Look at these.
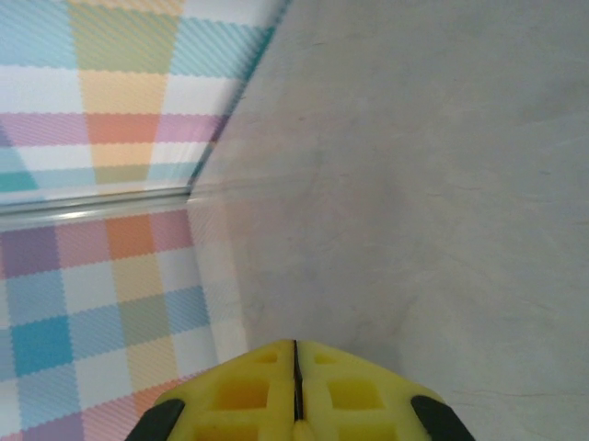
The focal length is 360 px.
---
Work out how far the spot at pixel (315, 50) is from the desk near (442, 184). Roughly 6.1 inches
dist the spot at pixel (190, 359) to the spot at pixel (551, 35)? Roughly 30.3 inches
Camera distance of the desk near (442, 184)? Roughly 7.6 inches
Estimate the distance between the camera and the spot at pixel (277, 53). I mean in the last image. Roughly 13.0 inches
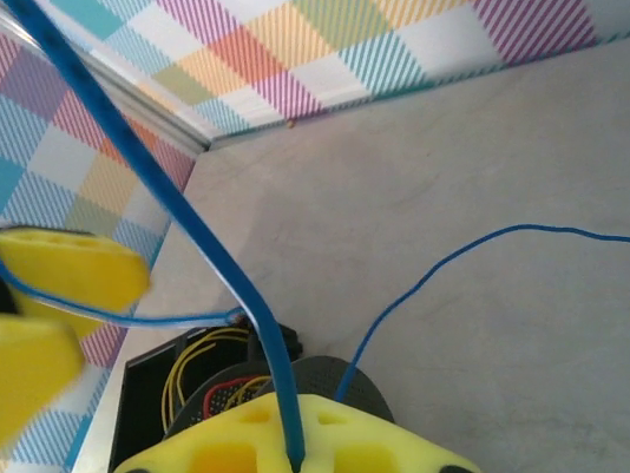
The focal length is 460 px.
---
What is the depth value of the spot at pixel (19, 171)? Roughly 28.0 inches
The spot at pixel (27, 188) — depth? Roughly 28.3 inches
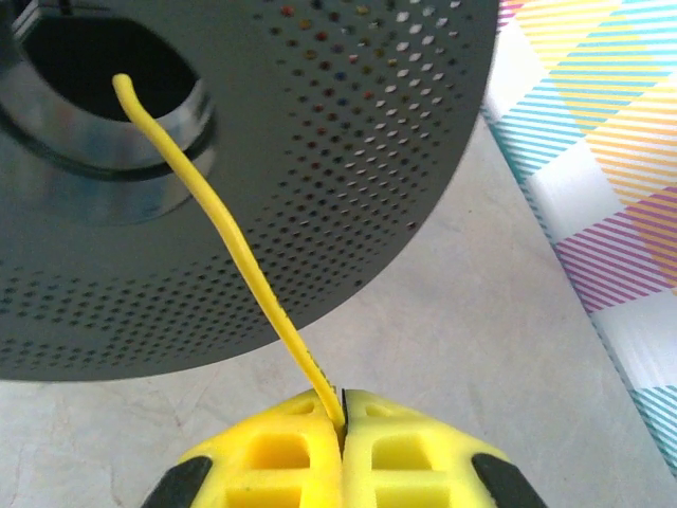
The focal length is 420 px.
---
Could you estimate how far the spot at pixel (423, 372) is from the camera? Roughly 14.2 inches
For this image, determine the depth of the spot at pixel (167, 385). Roughly 11.5 inches
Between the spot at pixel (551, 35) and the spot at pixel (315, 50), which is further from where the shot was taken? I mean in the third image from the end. The spot at pixel (315, 50)
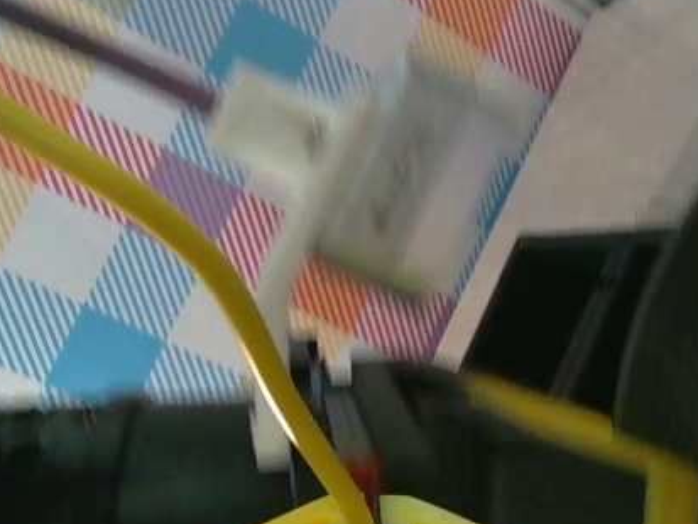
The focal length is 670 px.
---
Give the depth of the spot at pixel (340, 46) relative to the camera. Roughly 27.8 inches
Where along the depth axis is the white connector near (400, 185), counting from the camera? Roughly 4.6 inches
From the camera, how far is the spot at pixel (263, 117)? Roughly 5.9 inches
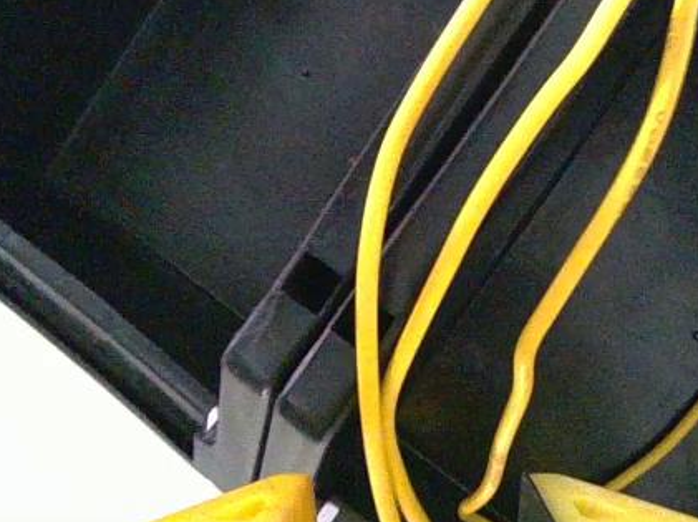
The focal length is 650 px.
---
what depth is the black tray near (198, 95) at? Roughly 7.4 inches
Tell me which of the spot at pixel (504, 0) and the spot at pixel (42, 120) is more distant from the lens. The spot at pixel (42, 120)
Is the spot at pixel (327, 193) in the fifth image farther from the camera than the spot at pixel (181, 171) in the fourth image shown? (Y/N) N
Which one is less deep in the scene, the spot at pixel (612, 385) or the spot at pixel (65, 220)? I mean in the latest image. The spot at pixel (612, 385)
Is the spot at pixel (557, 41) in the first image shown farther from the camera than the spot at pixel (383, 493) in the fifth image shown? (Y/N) Y
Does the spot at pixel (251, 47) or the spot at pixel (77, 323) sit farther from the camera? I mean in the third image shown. The spot at pixel (77, 323)
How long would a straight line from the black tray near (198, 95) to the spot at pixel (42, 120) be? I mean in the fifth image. Roughly 1.6 inches
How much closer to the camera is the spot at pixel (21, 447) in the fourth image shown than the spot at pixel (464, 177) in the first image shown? 2.3 inches
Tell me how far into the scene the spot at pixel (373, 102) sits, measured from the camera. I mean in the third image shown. Roughly 4.1 inches
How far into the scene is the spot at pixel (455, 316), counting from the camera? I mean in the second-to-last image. Roughly 27.3 inches
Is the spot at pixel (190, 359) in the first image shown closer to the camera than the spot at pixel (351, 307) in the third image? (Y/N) N
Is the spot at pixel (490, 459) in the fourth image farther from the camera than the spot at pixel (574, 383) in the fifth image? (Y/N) N
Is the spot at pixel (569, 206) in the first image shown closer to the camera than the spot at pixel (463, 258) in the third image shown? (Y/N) Y
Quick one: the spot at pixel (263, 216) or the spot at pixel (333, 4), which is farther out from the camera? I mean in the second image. The spot at pixel (263, 216)
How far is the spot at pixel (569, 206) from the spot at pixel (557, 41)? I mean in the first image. Roughly 2.5 inches
